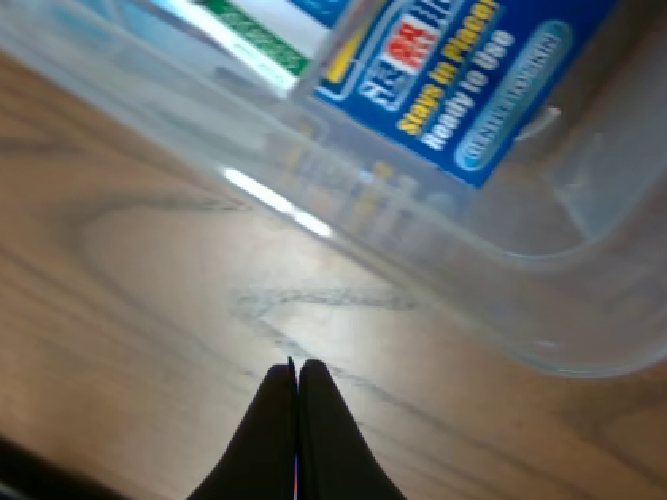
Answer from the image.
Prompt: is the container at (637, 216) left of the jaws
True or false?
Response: False.

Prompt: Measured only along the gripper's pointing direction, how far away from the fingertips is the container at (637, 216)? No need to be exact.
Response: ~85 millimetres.

